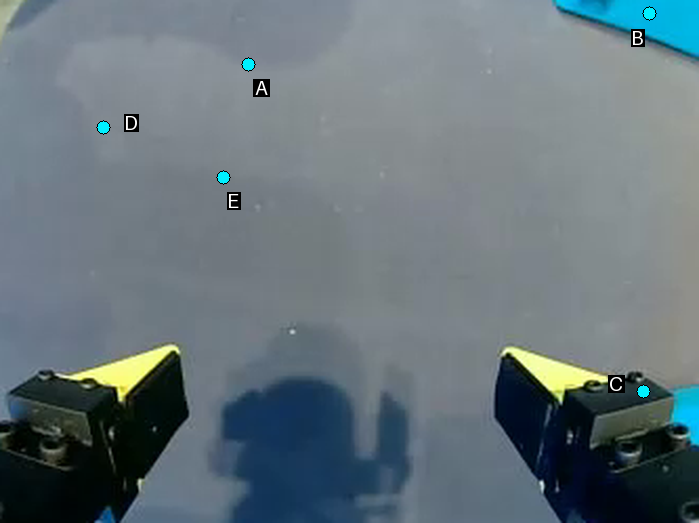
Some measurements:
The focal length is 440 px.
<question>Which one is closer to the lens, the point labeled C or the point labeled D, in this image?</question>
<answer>Closer: the point labeled C</answer>
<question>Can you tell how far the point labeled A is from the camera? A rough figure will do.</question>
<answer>The depth is 353 mm.</answer>
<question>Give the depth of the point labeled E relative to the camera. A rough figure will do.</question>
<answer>Roughly 329 mm from the viewpoint.</answer>
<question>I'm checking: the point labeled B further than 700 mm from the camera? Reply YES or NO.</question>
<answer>NO</answer>
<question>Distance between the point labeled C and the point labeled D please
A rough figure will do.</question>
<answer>Somewhere around 401 mm.</answer>
